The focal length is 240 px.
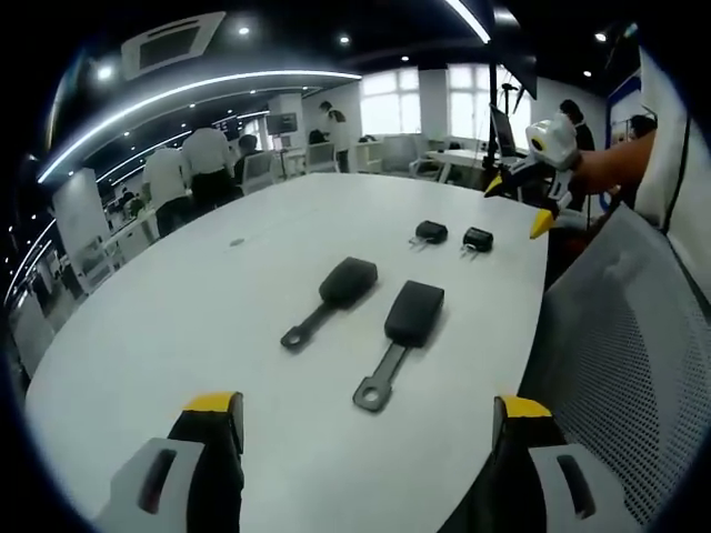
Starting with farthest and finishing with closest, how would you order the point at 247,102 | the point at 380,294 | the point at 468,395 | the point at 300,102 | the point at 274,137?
1. the point at 300,102
2. the point at 247,102
3. the point at 274,137
4. the point at 380,294
5. the point at 468,395

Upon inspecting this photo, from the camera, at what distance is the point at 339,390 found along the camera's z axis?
7.94 inches

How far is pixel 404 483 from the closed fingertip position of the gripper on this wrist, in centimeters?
9.6

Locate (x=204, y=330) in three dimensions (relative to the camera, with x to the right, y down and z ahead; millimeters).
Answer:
(-222, 65, 266)

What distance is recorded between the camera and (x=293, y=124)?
8.716 feet

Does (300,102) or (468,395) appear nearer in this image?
(468,395)

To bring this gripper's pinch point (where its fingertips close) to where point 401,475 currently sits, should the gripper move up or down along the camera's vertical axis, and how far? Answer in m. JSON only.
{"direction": "down", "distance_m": 0.088}

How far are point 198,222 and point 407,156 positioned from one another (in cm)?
293.4

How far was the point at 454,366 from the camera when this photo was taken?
0.211 m

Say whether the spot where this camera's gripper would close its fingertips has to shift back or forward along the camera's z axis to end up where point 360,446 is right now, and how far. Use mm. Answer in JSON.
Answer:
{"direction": "forward", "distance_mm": 41}

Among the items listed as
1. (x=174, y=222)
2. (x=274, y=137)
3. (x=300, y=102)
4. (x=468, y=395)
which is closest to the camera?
(x=468, y=395)

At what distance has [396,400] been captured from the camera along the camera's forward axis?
0.190 meters

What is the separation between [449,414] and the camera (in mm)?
172

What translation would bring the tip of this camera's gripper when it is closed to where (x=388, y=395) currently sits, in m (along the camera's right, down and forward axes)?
(0.016, 0.042, 0.077)

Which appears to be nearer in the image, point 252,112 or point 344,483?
point 344,483

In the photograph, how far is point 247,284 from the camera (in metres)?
0.348

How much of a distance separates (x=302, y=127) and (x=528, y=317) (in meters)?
6.227

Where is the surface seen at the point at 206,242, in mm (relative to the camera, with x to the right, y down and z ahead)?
(-434, -110, 526)

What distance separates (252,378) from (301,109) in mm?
6669

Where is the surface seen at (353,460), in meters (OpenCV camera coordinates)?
(-0.009, 0.139, 0.147)

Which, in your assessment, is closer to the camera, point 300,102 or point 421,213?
point 421,213

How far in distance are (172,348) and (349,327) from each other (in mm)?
252

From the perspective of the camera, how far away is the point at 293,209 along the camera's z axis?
64.6 cm

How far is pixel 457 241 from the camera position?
41.7cm

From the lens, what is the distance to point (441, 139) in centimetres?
375.5

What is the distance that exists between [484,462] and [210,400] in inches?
7.65

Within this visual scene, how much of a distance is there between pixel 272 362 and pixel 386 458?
0.151 meters
